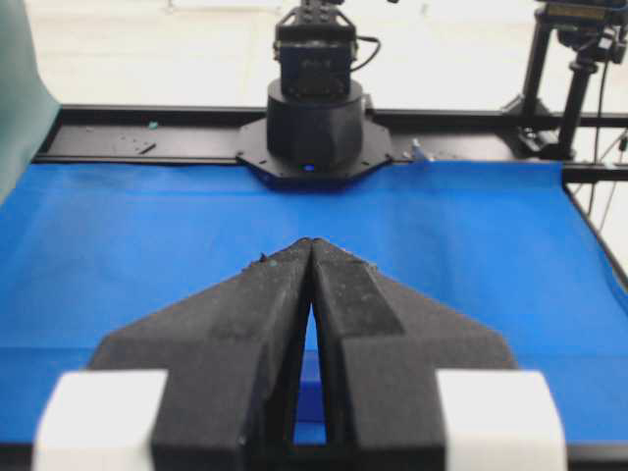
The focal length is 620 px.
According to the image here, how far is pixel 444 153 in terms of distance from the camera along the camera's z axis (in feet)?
2.806

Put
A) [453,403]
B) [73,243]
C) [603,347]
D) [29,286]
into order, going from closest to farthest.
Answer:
[453,403] → [603,347] → [29,286] → [73,243]

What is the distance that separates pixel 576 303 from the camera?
593 millimetres

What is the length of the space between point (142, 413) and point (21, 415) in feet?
1.501

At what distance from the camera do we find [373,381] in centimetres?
8.8

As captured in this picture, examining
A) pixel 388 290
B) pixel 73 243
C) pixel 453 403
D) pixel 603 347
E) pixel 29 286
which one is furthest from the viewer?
pixel 73 243

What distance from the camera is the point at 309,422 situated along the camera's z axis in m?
0.470

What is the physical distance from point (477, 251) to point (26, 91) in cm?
62.3

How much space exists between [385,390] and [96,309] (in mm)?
535

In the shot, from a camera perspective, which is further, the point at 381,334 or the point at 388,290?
the point at 388,290

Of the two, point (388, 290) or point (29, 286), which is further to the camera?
point (29, 286)

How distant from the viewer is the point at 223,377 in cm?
8.9

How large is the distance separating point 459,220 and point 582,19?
247 millimetres

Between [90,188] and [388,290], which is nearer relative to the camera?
[388,290]

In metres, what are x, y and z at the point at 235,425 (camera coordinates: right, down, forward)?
(-0.009, 0.026, 0.083)

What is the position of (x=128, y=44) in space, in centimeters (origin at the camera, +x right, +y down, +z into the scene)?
(-88.1, -93.7, 313.7)

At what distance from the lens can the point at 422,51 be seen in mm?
2923

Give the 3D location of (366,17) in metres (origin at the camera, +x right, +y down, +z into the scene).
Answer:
(0.346, -1.168, 3.409)

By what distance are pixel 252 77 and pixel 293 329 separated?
107.16 inches

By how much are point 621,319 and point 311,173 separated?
0.369 m

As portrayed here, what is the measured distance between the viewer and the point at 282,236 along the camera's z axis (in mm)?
682

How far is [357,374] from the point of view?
88 millimetres

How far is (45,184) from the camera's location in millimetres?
769
